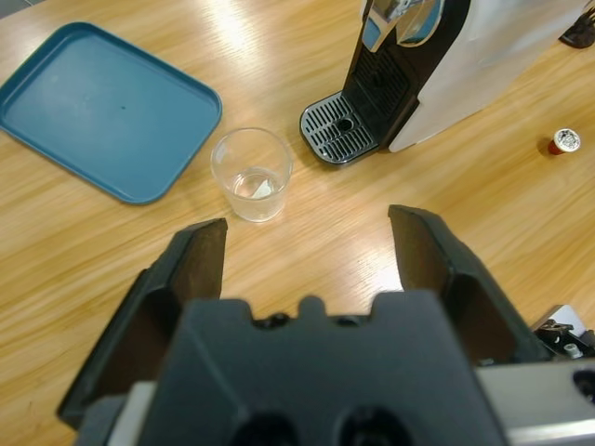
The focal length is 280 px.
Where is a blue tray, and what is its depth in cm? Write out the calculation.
Pixel: (91, 101)
Edges: (71, 170), (140, 50)
Apparent span = sqrt((140 - 71)**2 + (170 - 50)**2) = 138 px
True span ~ 17.2 cm
Depth = focal length * true span / apparent span = 280 * 17.2 / 138 = 34.9 cm
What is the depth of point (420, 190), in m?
0.354
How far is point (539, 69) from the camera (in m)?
0.420
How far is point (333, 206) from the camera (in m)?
0.336
